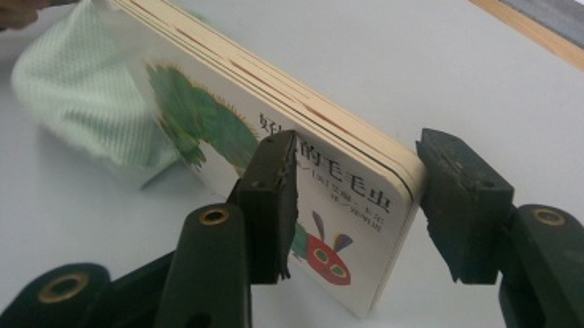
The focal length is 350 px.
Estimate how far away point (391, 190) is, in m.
0.086
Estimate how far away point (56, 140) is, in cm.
26.3
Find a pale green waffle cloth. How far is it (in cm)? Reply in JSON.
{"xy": [75, 89], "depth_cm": 23.0}
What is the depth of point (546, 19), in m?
1.579
